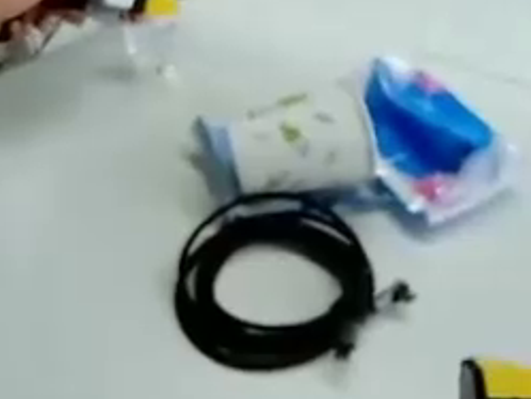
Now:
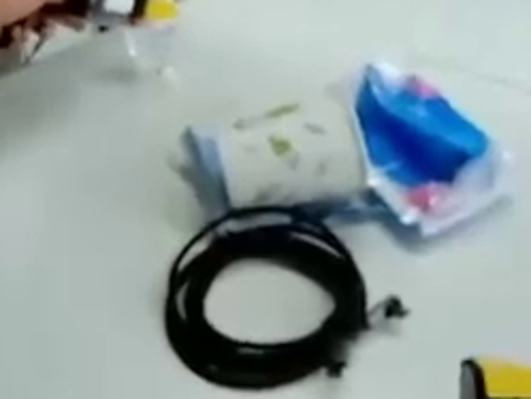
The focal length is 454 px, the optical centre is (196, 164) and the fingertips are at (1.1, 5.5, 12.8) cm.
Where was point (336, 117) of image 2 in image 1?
[346, 107]
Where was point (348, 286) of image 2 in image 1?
[356, 272]
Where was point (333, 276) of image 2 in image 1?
[341, 262]
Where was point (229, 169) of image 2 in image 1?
[240, 156]
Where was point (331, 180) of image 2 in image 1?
[340, 168]
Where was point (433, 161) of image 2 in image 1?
[440, 152]
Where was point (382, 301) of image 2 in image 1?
[390, 287]
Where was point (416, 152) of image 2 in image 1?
[423, 144]
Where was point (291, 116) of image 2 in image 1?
[300, 105]
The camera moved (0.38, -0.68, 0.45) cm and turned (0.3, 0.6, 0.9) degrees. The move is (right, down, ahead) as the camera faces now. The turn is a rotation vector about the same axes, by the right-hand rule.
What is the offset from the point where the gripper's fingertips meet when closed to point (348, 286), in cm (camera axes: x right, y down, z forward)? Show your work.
In image 1: (356, 272)
Lens distortion: too large to triangulate
Estimated depth ≈ 22.6 cm
Right of the camera ≈ 8.1 cm
Down from the camera ≈ 6.6 cm
From the fingertips = (right, down, depth) - fingertips = (8.1, 6.6, 22.6) - (1.1, 5.5, 12.8) = (7.0, 1.1, 9.8) cm
Between the fingers? no
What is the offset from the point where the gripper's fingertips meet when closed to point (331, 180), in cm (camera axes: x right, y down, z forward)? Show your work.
In image 1: (340, 168)
Lens distortion: small
Without the rotation = (340, 168) rotated by (-0.3, -0.6, -0.9) degrees = (335, 168)
Parallax in y = 168 - 180 = -12 px
Pixels from centre = 168 - 164 = 4 px
Depth = (focal length × move down - pixels from centre × move ahead) / parallax = (454 × (-0.68) - 4 × 0.45) / (-12) = (-308.72 - 1.8) / (-12) = -310.52 / (-12) = 25.9 cm
Right of the camera ≈ 7.9 cm
Down from the camera ≈ 1.0 cm
From the fingertips = (right, down, depth) - fingertips = (7.9, 1.0, 25.9) - (1.1, 5.5, 12.8) = (6.8, -4.5, 13.1) cm
Between the fingers? no
